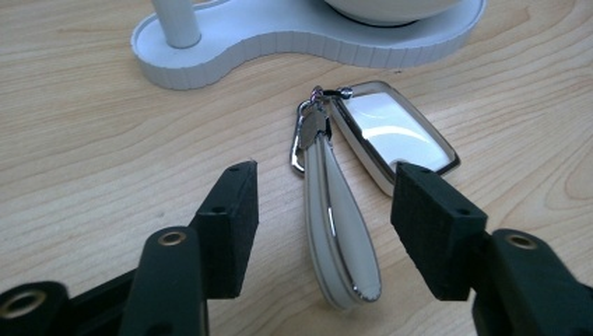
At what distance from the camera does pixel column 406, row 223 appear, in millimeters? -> 94 millimeters
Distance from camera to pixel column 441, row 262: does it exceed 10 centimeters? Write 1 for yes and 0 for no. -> 0
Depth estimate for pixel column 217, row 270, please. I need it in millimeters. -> 77 millimeters
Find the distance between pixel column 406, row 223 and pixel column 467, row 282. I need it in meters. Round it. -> 0.02 meters
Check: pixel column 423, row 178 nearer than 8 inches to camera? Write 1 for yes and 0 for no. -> 1
